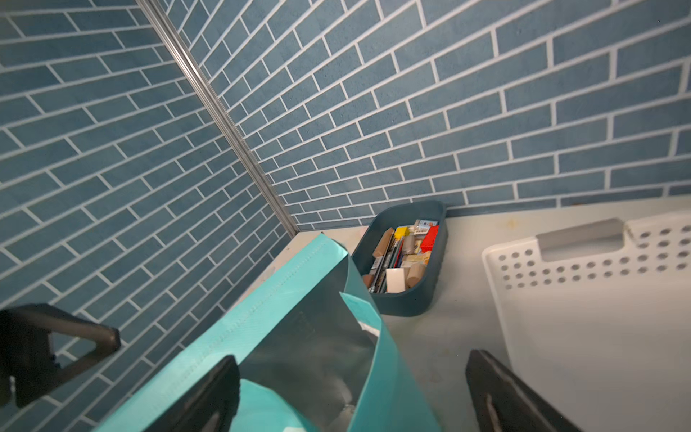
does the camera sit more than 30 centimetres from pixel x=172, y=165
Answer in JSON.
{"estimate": true}
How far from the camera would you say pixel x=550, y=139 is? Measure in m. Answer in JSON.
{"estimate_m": 0.405}
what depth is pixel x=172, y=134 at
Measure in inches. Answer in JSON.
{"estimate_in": 26.8}
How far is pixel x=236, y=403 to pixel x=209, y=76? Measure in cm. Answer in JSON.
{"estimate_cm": 87.3}
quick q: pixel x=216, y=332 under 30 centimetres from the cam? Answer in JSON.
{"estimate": true}
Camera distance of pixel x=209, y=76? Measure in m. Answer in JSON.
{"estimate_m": 0.721}
